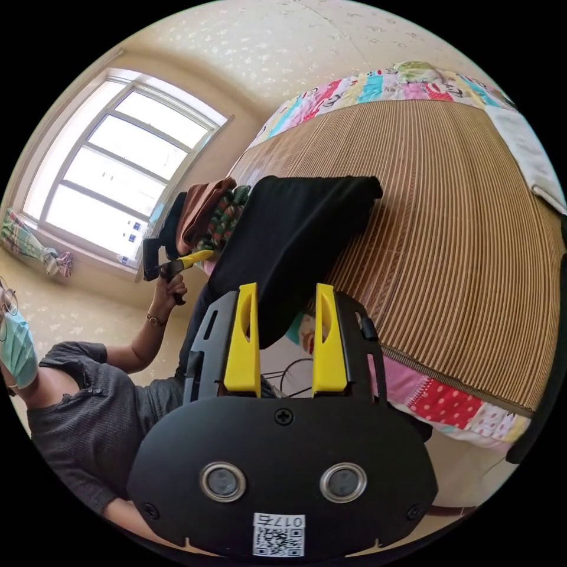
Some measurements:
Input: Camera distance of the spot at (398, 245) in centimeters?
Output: 20.4 cm
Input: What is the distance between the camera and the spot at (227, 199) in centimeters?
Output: 54.5 cm
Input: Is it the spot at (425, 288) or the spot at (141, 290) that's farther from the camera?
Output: The spot at (141, 290)
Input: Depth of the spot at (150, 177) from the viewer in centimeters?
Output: 108.7 cm
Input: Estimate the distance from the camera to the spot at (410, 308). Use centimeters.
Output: 17.2 cm
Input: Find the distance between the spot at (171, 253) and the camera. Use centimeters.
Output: 70.0 cm
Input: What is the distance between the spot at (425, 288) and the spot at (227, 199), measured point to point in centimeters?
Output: 63.0 cm
